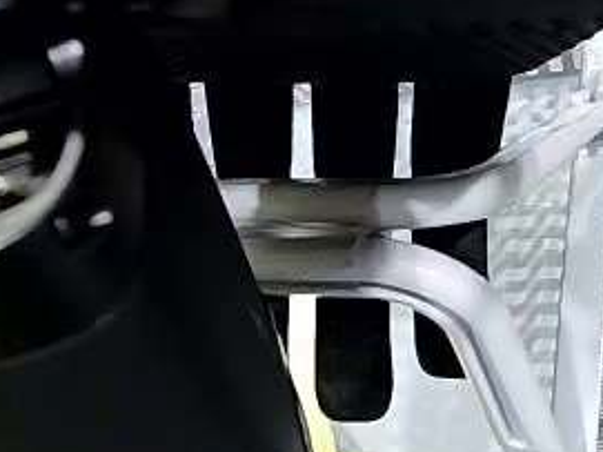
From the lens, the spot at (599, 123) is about 15.3 centimetres away.
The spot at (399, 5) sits 5.7 centimetres from the camera.
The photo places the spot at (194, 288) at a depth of 6.4 centimetres.
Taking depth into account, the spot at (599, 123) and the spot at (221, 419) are 12.0 centimetres apart.
